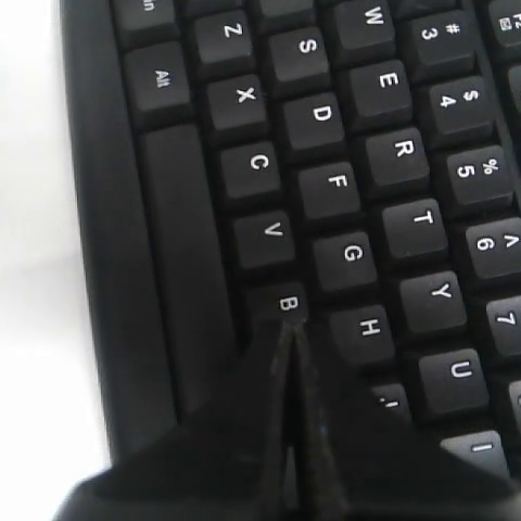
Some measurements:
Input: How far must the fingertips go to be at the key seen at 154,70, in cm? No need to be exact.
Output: 9 cm
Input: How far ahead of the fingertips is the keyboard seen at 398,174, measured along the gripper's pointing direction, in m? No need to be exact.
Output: 0.03 m
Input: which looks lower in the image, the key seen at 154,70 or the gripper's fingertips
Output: the gripper's fingertips
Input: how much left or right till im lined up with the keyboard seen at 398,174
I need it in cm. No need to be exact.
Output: 3 cm right
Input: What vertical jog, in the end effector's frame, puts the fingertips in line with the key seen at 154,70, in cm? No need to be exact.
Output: 7 cm up
